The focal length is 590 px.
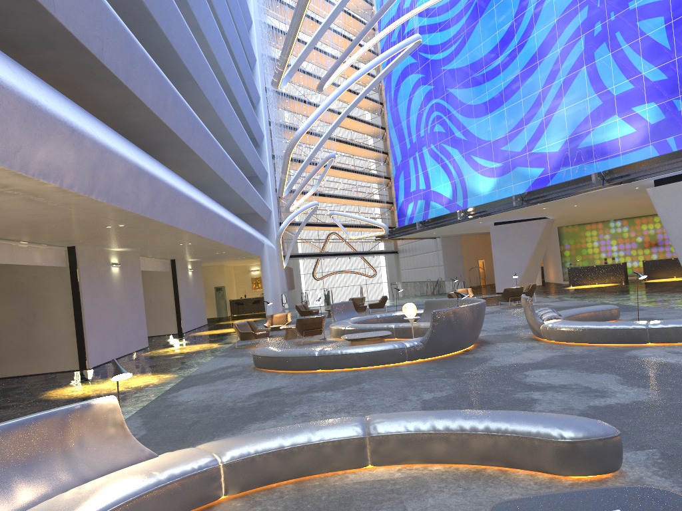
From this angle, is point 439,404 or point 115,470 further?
point 439,404

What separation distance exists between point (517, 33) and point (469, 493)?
2754cm

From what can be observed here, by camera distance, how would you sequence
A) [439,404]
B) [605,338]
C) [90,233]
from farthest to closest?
[90,233], [605,338], [439,404]

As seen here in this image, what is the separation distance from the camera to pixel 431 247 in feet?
163

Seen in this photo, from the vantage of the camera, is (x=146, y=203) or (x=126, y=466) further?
(x=146, y=203)

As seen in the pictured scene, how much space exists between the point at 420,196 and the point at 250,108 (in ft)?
41.2

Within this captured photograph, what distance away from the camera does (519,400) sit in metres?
7.67

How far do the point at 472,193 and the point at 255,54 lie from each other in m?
18.1

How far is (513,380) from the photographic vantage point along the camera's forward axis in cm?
894

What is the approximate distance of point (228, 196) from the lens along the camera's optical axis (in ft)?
103

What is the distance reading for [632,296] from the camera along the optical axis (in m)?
22.5

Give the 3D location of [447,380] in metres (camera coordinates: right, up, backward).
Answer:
(1.71, -1.69, -9.46)

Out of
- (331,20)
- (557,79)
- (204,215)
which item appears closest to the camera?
(204,215)

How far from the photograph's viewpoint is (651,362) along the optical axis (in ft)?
30.4

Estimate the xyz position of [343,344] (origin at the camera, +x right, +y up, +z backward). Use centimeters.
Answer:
(8, -187, -1594)

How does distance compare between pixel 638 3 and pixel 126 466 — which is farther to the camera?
pixel 638 3

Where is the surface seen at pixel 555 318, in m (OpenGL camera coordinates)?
(4.70, -0.94, -12.96)

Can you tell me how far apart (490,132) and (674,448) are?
27.3m

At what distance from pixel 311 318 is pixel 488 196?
17.5 meters

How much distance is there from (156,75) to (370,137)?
47.3 m

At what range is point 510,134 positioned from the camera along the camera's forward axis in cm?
2905

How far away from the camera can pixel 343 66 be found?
2334 centimetres

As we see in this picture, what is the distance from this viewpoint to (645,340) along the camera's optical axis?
35.6 feet
